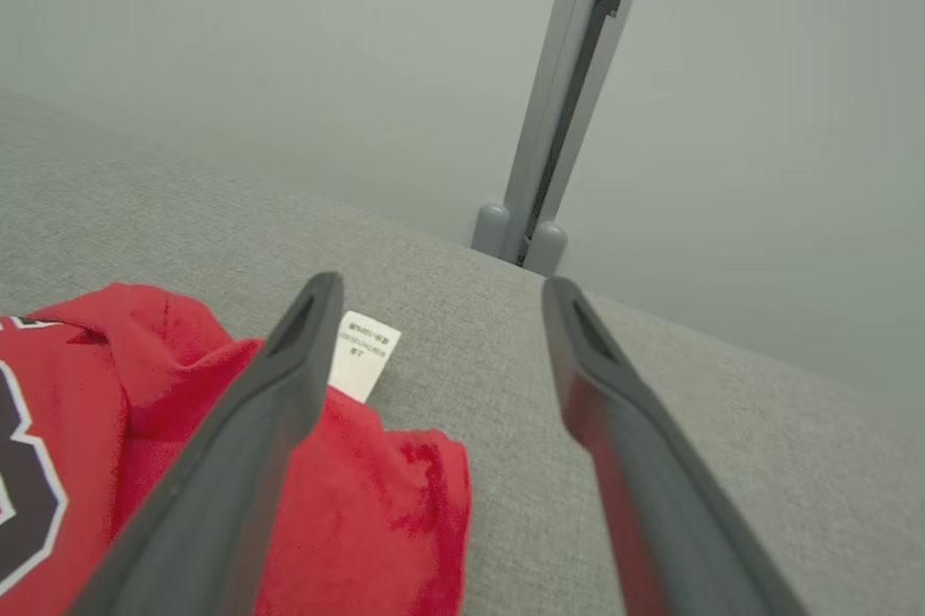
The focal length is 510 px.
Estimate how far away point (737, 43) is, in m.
0.42
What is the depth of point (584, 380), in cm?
8.1
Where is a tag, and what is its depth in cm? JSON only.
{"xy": [364, 355], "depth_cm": 19.7}
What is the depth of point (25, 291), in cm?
23.3
